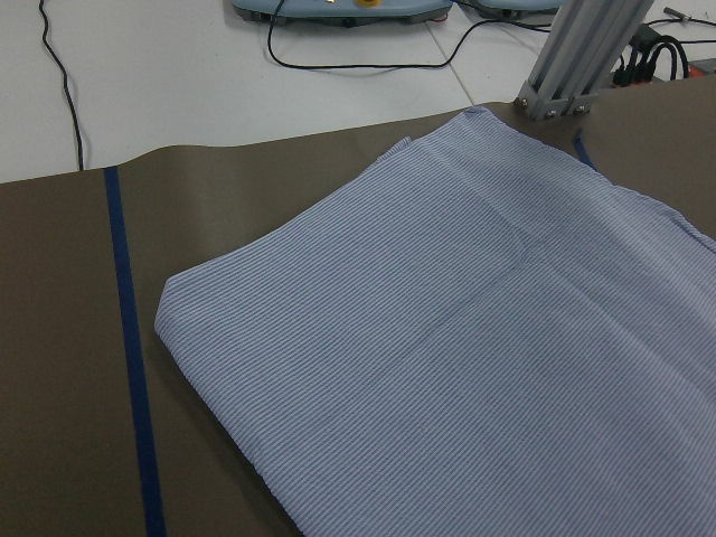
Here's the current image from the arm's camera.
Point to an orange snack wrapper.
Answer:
not in the image
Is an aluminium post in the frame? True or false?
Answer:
true
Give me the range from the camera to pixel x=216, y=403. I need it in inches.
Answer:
~12.5in
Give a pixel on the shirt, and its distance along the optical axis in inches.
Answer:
x=471, y=337, 14.4in
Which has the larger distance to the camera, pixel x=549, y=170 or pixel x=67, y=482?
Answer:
pixel x=549, y=170
